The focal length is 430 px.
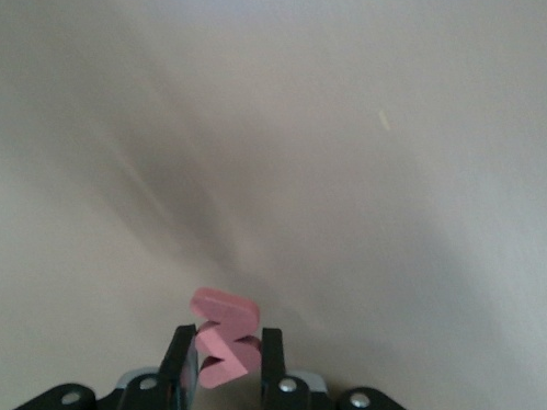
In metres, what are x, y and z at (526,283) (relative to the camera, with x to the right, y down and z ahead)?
(0.114, 0.035, 0.195)

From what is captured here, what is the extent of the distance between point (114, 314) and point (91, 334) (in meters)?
0.021

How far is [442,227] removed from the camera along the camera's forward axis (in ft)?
0.623

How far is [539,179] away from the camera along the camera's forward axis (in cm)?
17.9

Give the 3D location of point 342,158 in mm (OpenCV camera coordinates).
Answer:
(30, -20, 184)

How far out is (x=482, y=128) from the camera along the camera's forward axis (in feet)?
0.572

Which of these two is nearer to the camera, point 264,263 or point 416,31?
point 416,31

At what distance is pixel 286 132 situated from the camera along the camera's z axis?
0.599ft

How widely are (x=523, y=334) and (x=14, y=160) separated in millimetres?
256

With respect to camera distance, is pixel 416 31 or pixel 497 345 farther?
pixel 497 345

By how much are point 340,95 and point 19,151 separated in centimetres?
15.2

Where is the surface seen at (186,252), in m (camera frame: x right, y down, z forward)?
(-0.042, 0.023, 0.206)

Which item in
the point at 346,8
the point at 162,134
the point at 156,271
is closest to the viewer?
the point at 346,8

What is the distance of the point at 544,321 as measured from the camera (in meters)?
0.200

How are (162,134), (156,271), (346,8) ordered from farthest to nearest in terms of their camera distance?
(156,271) > (162,134) > (346,8)

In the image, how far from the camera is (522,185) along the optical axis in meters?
0.180

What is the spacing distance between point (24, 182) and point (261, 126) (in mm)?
120

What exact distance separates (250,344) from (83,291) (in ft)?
0.377

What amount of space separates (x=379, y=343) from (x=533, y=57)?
143mm

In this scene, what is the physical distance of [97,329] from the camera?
8.94 inches

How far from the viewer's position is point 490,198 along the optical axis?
18.4 cm

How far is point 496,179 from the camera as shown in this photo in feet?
0.593
